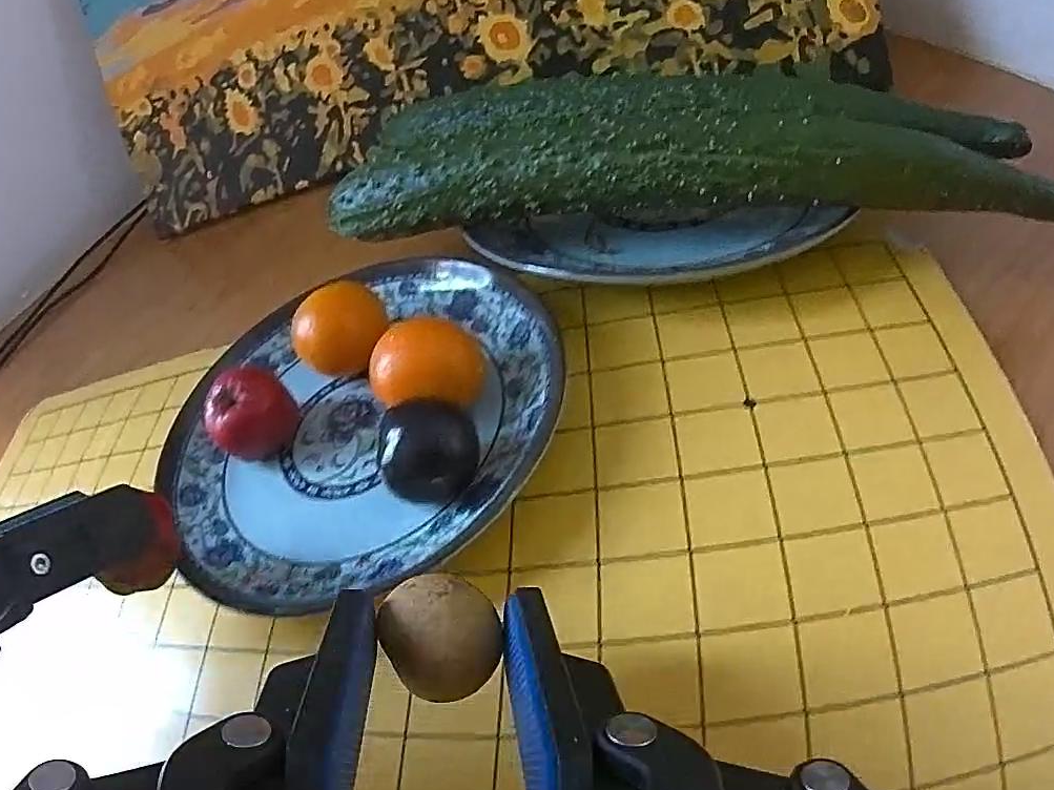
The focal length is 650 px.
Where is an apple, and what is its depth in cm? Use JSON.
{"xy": [251, 416], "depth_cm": 20.5}
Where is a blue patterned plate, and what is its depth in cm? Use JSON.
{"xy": [601, 250], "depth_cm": 22.9}
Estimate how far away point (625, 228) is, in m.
0.237
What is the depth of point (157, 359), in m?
0.319
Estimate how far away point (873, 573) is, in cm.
13.0
